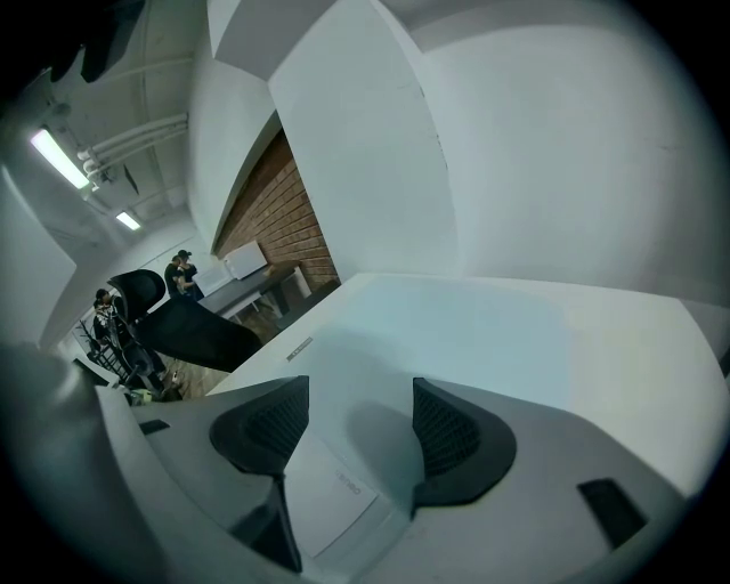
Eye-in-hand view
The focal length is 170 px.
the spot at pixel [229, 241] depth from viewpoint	82.3 inches
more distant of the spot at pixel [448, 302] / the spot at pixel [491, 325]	the spot at pixel [448, 302]
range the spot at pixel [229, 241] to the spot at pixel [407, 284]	107.9 inches
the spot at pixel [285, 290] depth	47.9 inches
